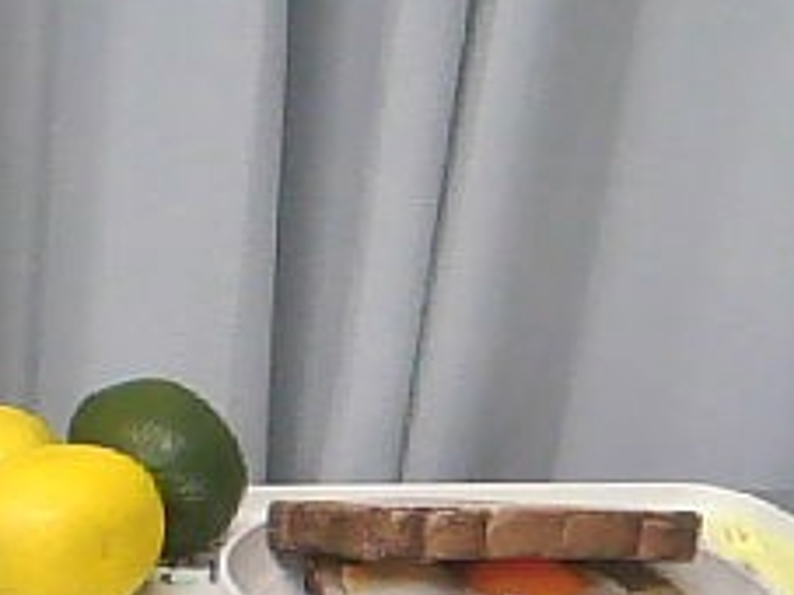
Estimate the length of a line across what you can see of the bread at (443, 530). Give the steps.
True size ≈ 15.2 cm
Endpoints: (267, 530), (697, 530)
Apparent size = 697 − 267 = 430 px
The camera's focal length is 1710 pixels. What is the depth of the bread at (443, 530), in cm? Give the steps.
Depth = focal length × true size / apparent size = 1710 × 15.2 / 430 = 60.4 cm
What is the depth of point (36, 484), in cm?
57.2
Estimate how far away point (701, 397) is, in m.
0.87
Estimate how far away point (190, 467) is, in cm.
64.3
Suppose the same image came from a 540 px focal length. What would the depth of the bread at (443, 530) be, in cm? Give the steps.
Depth = focal length × true size / apparent size = 540 × 15.2 / 430 = 19.1 cm
